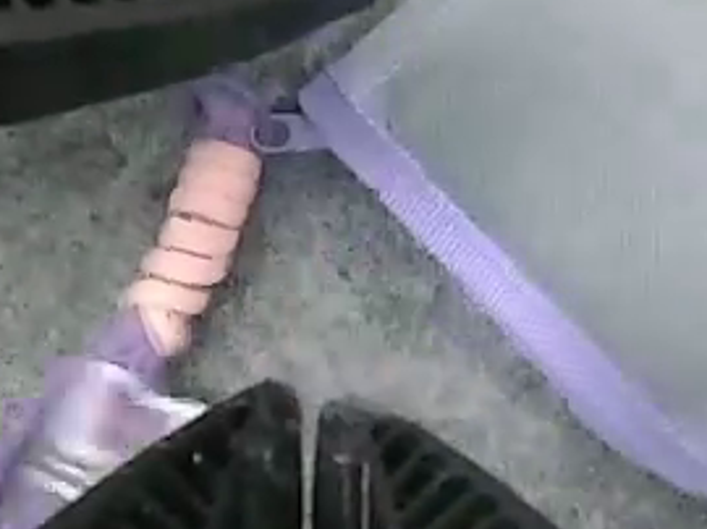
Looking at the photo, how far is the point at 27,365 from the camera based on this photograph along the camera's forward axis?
255 mm

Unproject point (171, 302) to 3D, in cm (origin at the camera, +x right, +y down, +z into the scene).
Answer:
(-3.8, 0.8, 25.0)

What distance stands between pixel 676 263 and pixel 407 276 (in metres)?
0.061

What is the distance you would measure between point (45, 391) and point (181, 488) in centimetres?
14.9

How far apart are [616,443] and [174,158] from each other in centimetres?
11.5

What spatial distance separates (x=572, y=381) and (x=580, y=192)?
0.043m

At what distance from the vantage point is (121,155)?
25.8cm

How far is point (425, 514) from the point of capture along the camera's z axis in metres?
0.114

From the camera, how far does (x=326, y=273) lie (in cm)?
25.9

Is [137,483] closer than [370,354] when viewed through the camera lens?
Yes

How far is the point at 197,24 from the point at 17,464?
6.49 inches

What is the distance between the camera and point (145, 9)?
109 millimetres

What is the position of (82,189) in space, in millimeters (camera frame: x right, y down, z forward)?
(-58, -16, 257)

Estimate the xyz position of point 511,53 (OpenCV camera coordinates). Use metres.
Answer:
(0.036, -0.048, 0.265)

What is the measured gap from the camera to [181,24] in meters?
0.110

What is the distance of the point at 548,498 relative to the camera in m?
0.259

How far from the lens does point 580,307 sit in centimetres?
26.2

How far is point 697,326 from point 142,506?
182 mm

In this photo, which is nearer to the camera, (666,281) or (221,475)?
(221,475)

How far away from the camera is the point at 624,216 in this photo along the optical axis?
264 mm
